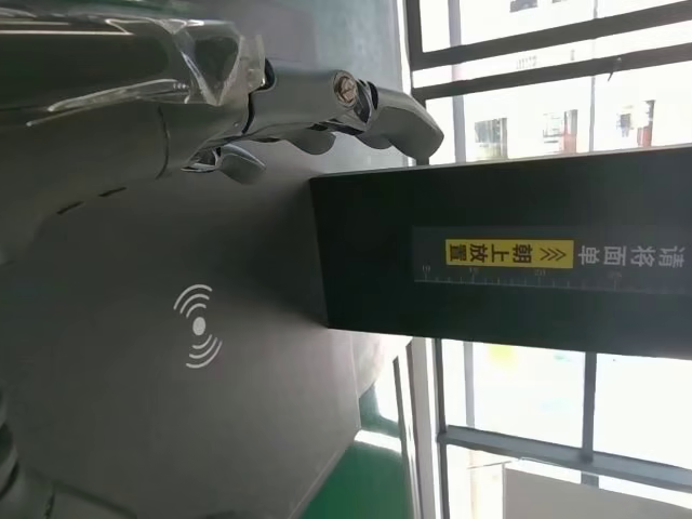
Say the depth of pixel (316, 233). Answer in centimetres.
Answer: about 44.3 cm
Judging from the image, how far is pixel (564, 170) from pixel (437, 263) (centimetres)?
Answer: about 11.8 cm
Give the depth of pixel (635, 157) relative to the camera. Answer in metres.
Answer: about 0.317 m
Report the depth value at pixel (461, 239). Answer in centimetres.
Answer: about 38.1 cm
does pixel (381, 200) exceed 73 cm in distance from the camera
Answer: no
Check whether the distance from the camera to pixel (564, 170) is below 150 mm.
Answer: no
